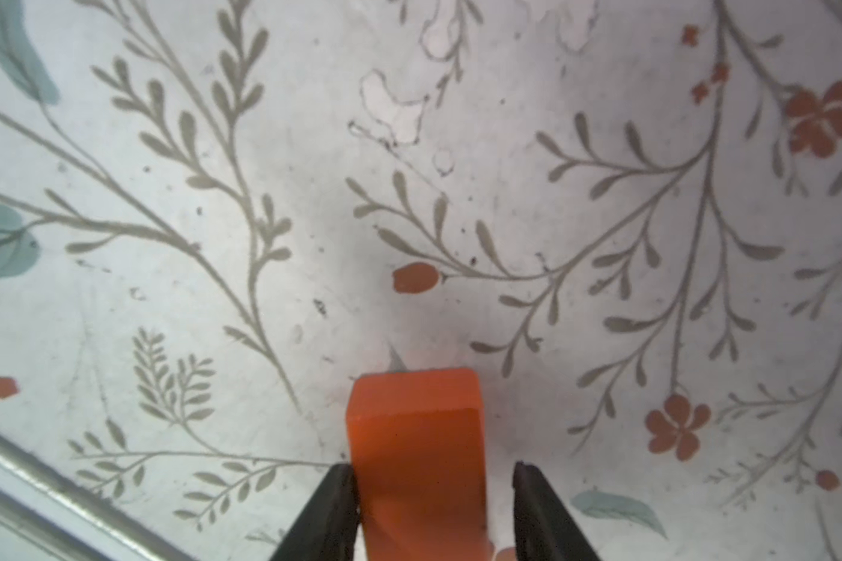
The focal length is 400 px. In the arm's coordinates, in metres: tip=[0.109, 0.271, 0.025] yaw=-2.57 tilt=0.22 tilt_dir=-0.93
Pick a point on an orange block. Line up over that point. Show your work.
Orange block: at (422, 501)
Going straight down, the gripper lands at: (431, 489)
Gap right in the image ≈ -0.002 m
Gap up in the image ≈ -0.001 m
Image right, in the arm's axes = (cos(yaw), sin(yaw)) = (cos(-2.57), sin(-2.57)) = (-0.841, -0.541)
Image up, in the arm's axes = (-sin(yaw), cos(yaw)) = (0.541, -0.841)
Move = gap right × image right + gap up × image up = -0.002 × (-0.841, -0.541) + (-0.001) × (0.541, -0.841) = (0.001, 0.002) m
Target = tip + move = (0.109, 0.271) + (0.001, 0.002) = (0.110, 0.273) m
Distance to move = √(0.001² + 0.002²) = 0.002 m
Lined up already (within 0.02 m)? 0.002 < 0.02, so yes
